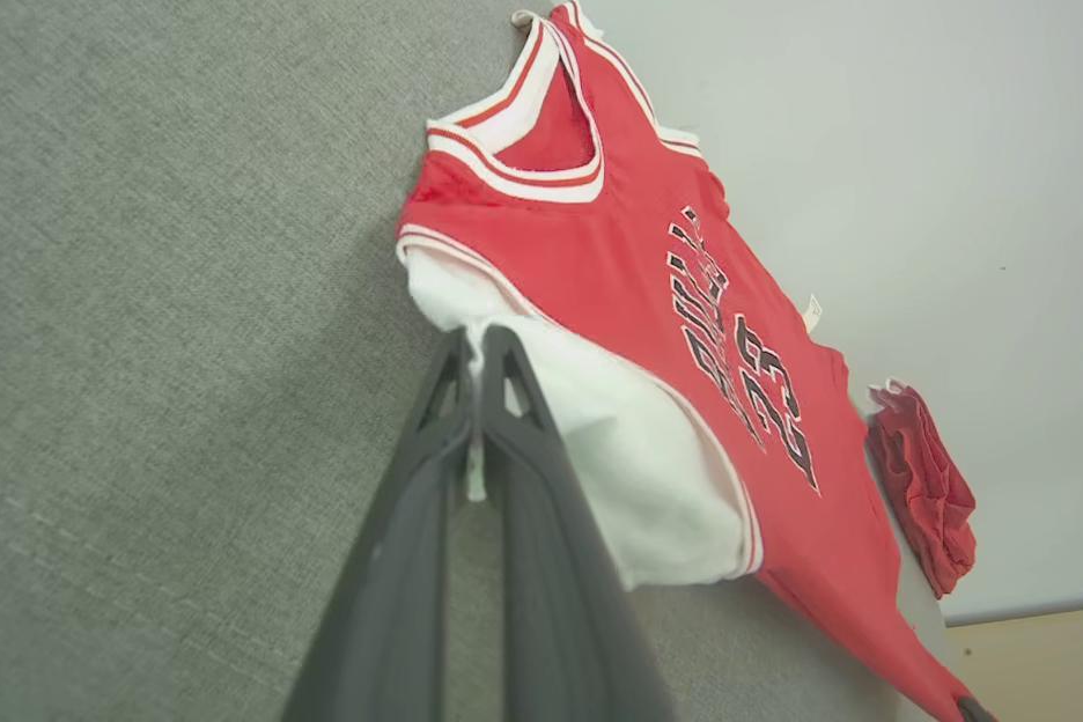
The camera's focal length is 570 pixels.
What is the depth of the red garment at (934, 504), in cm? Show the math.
Real span: about 17.6 cm
Edge pixels: (881, 387), (965, 573)
Span in pixels = sqrt((965 - 881)^2 + (573 - 387)^2) = 204 px
Distance from the camera = focal length * real span / span in pixels = 570 * 17.6 / 204 = 49.2 cm
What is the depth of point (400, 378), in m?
0.175
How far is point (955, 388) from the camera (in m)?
0.806
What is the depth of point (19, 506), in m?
0.111
